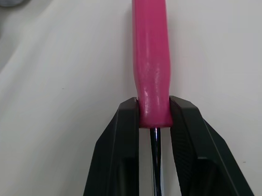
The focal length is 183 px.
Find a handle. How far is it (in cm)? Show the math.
Position in the image: (150, 66)
Edges: (133, 55), (169, 53)
Span in pixels = √((169 - 133)² + (55 - 53)²) = 36 px
True span ≈ 2.0 cm
Depth = focal length × true span / span in pixels = 183 × 2.0 / 36 = 10.2 cm
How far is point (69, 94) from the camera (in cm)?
11.1
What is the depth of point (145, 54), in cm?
9.7
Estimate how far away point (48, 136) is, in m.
0.103
